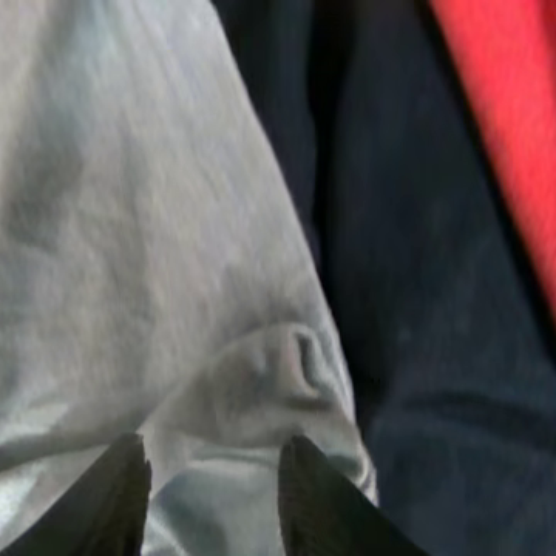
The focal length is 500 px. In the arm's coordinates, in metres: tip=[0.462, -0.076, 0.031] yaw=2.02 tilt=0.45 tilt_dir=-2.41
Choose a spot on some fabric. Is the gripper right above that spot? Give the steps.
Fabric: pixel (22, 286)
Going straight down, the gripper lands at: (222, 430)
Offset right in the picture ≈ -0.059 m
Offset up in the picture ≈ 0.032 m
Picture right, in the arm's axes = (cos(yaw), sin(yaw)) = (cos(2.02), sin(2.02)) = (-0.434, 0.901)
Picture up, in the arm's axes = (-sin(yaw), cos(yaw)) = (-0.901, -0.434)
Move = offset right · picture right + offset up · picture up = -0.059 · (-0.434, 0.901) + 0.032 · (-0.901, -0.434) = (-0.003, -0.067) m
Target = tip + move = (0.462, -0.076) + (-0.003, -0.067) = (0.459, -0.143) m
Length of the move = √((-0.003)² + (-0.067)²) = 0.067 m
Lined up (within 0.02 m)? 0.067 ≥ 0.02, so no
